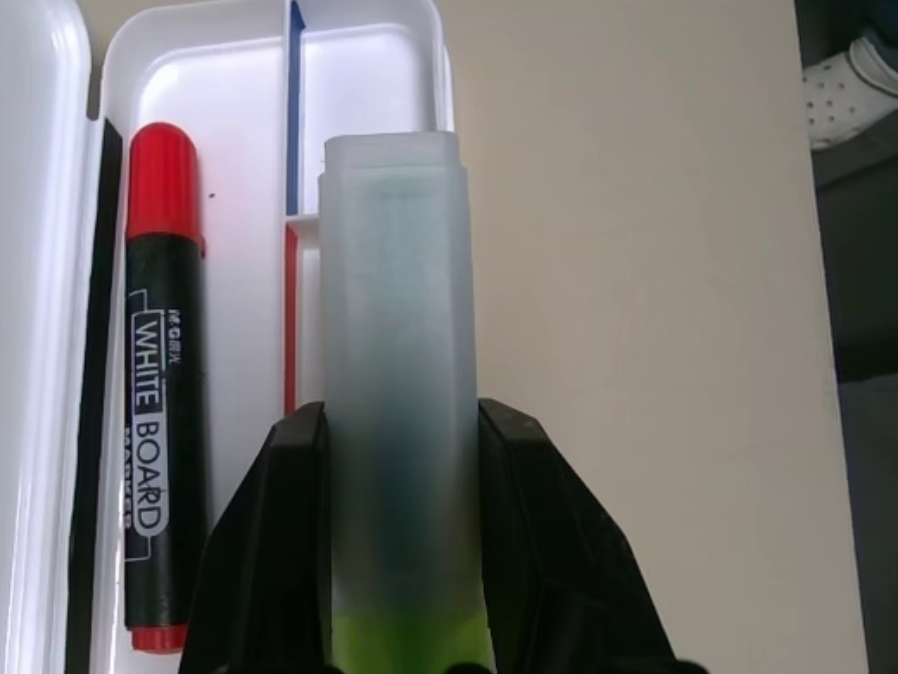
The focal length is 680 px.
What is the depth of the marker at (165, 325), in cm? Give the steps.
Real size ≈ 12.3 cm
Opposite edges: (165, 125), (165, 652)
Apparent size = 652 - 125 = 527 px
Distance = focal length × real size / apparent size = 680 × 12.3 / 527 = 15.9 cm
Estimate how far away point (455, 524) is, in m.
0.110
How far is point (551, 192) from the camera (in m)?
0.161
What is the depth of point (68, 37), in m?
0.166
